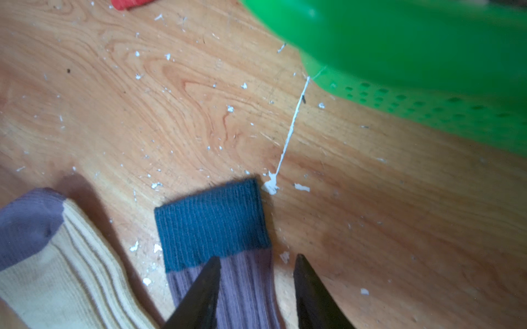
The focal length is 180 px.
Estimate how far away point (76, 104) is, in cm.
15.2
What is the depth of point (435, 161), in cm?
11.2
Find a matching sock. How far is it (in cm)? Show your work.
Pixel: (211, 224)
Opposite edges: (166, 273), (271, 252)
Size in the image = √((271 - 166)² + (273 - 252)²) = 107 px
True size ≈ 7.1 cm
Depth = focal length · true size / size in the image = 180 · 7.1 / 107 = 11.9 cm
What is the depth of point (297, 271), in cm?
9.5
